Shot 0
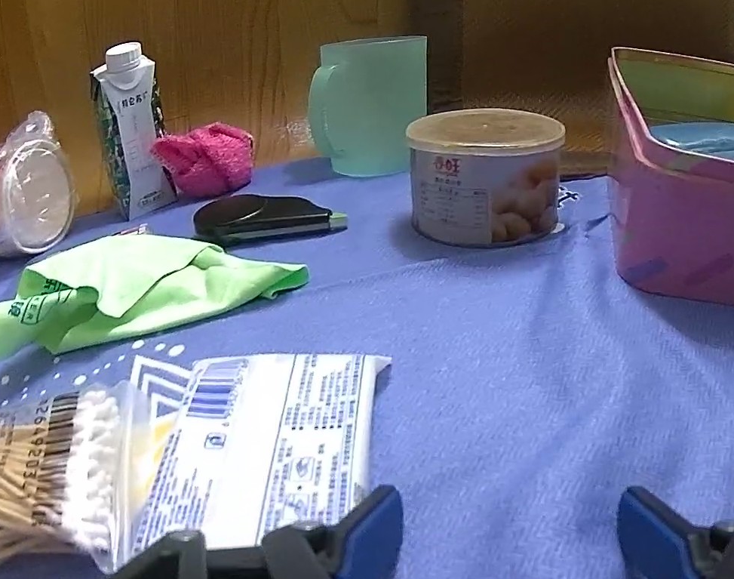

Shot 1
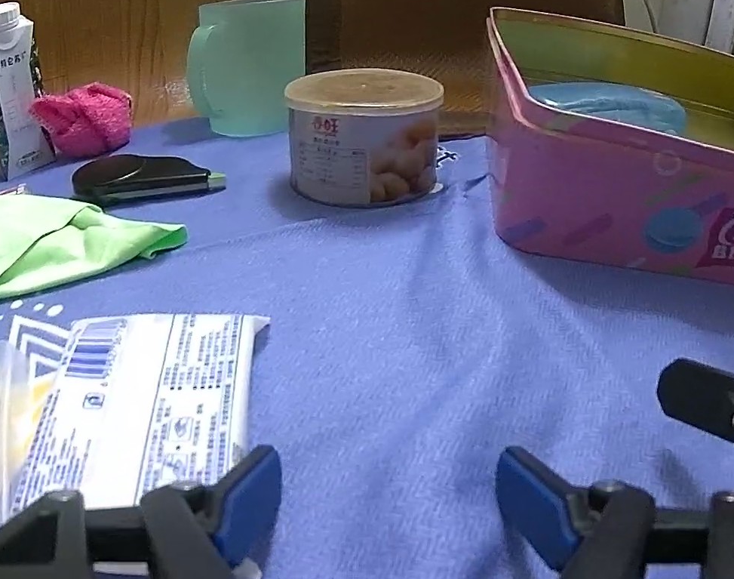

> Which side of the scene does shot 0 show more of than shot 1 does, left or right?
left
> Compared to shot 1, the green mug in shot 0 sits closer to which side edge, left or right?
right
